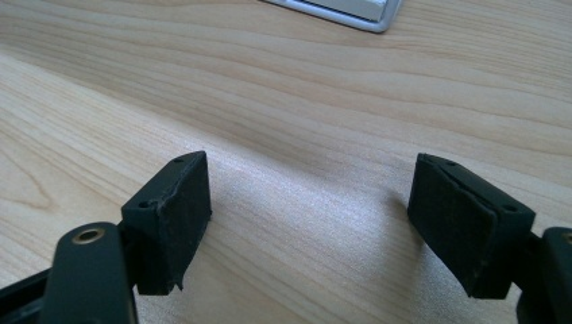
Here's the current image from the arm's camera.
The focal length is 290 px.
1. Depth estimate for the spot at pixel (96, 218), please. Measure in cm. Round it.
10 cm
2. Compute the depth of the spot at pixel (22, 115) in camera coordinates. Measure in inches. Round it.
5 in
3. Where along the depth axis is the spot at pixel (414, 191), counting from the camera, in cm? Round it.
9 cm
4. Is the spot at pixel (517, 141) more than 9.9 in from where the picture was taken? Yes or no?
no
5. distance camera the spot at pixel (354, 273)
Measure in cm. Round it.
10 cm
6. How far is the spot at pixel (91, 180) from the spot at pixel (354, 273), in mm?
103 mm
